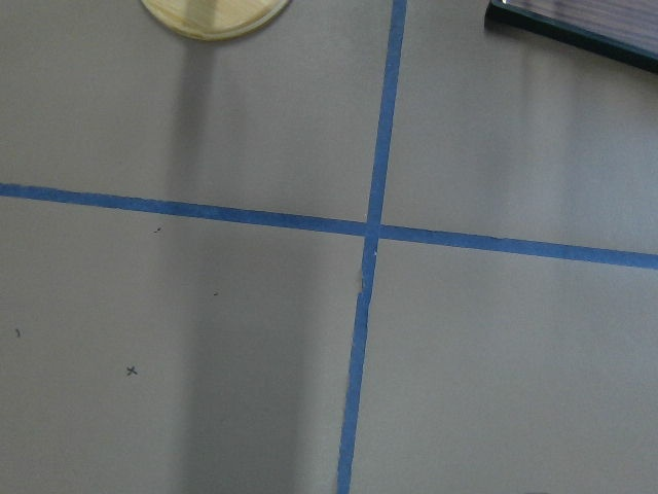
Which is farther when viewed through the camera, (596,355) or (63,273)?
(63,273)

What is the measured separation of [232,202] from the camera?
13.90 inches

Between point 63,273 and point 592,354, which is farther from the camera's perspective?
point 63,273

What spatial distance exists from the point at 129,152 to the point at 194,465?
23.8 centimetres

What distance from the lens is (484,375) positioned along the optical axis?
0.339 metres

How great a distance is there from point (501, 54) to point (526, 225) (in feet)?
0.413

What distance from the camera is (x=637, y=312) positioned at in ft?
1.097

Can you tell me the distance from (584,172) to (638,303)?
0.327 ft

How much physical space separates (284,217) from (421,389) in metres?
0.159

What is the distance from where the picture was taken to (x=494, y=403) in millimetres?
338

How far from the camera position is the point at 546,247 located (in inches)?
13.36

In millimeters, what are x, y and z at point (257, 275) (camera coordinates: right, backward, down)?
(-54, -350, 22)

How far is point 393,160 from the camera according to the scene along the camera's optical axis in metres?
0.347

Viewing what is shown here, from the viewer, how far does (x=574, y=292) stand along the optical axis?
1.106ft

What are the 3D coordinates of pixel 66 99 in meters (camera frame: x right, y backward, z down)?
(-0.202, -0.363, -0.112)

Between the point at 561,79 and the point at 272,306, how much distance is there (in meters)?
0.265

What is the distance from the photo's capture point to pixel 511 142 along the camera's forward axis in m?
0.342

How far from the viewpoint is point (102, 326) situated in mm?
356

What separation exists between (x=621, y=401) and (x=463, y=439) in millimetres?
114

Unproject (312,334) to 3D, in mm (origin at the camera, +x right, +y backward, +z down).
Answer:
(-13, -347, 65)
